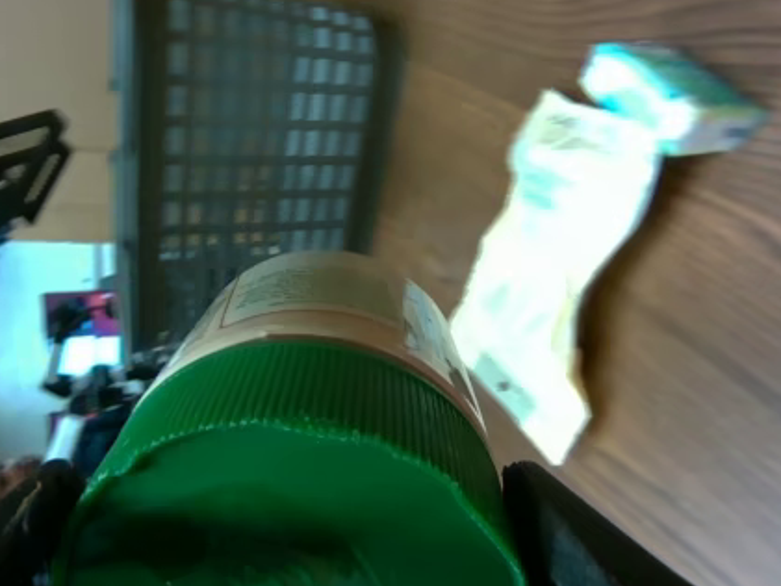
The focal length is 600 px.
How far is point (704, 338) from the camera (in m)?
0.323
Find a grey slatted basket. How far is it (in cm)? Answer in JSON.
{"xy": [258, 73], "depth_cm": 55.5}
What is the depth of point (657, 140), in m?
0.297
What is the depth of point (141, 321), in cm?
62.5
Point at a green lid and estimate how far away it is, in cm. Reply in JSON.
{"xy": [295, 486], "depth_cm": 7.4}
